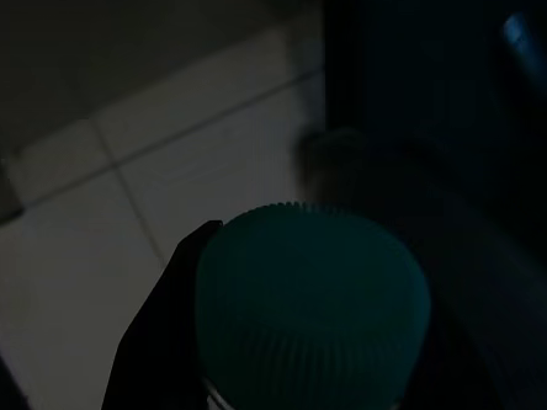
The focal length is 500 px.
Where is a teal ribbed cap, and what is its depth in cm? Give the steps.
Location: (313, 307)
Endpoints: (196, 302), (422, 343)
Size in the image = √((422 - 196)² + (343 - 302)²) = 230 px
Actual size ≈ 3.1 cm
Distance = focal length · actual size / size in the image = 500 · 3.1 / 230 = 6.7 cm
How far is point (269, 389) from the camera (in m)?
0.063
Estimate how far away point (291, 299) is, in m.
0.066
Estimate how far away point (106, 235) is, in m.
0.701
